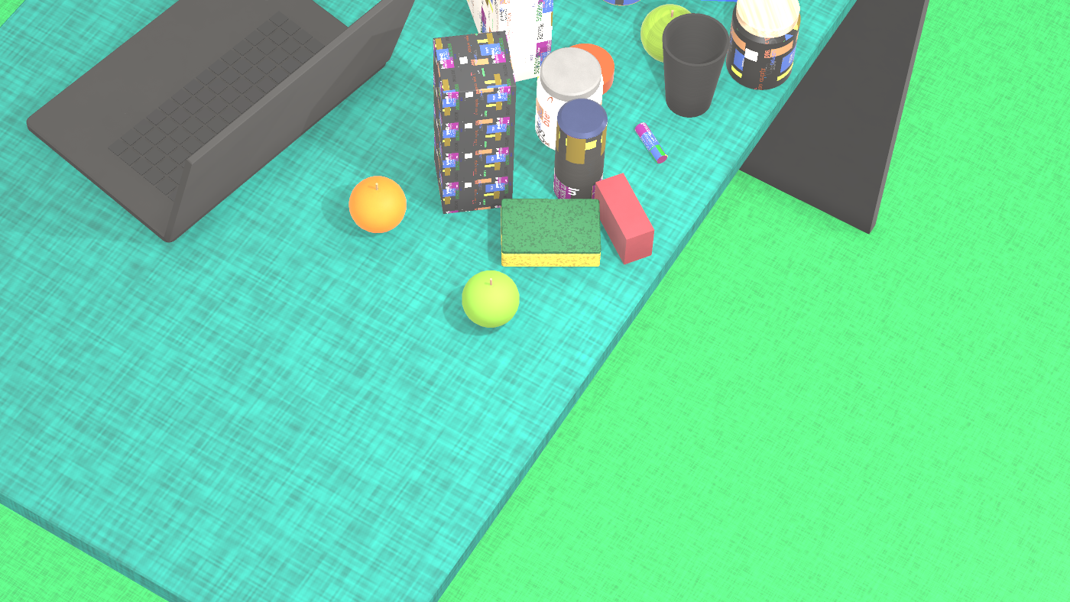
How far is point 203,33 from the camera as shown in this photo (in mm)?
2971

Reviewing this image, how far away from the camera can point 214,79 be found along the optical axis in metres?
2.94

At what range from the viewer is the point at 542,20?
2.88 meters

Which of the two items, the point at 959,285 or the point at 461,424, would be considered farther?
the point at 959,285

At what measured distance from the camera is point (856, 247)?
3.83 metres

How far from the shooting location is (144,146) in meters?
2.88

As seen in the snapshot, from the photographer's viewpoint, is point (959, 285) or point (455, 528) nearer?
point (455, 528)

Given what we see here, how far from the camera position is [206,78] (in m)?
2.94

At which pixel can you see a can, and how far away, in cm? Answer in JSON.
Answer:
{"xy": [579, 148], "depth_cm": 277.5}

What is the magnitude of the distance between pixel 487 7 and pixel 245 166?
32.5cm

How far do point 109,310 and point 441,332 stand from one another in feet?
1.15

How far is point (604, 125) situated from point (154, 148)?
0.50 metres

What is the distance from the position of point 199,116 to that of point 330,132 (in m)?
0.14

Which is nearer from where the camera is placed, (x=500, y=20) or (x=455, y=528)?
(x=455, y=528)

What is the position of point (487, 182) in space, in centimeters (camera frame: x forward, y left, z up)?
(282.3, 5.0, 12.7)

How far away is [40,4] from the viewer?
3.00 metres

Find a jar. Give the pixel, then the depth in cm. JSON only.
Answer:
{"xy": [763, 42], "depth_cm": 288.6}

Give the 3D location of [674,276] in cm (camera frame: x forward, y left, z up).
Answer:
(379.3, -20.1, 3.6)

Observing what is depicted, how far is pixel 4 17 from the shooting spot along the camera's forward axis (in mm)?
4015
